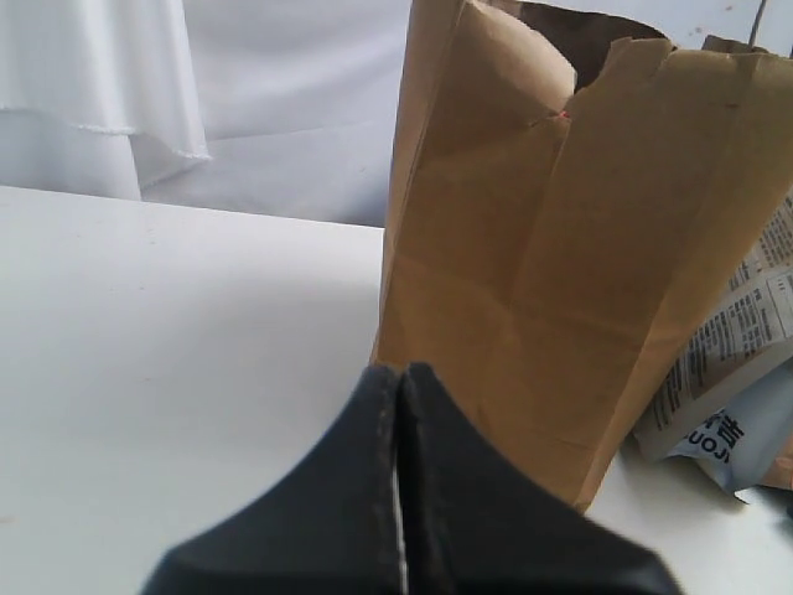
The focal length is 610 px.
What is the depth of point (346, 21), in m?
0.753
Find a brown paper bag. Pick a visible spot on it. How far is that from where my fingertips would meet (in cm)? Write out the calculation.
Where the fingertips would meet: pixel (403, 432), depth ~ 12.0 cm
Brown paper bag: pixel (568, 232), depth ~ 29.8 cm
Forward = object depth - fingertip depth = 29.8 - 12.0 = 17.8 cm
Right of the fingertips ~ 8.3 cm
Down from the fingertips ~ -5.0 cm
Straight-line distance = sqrt(forward**2 + right**2 + down**2) = sqrt(17.8**2 + 8.3**2 + (-5.0)**2) = 20.3 cm
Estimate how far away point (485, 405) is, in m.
0.355
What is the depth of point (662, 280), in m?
0.294
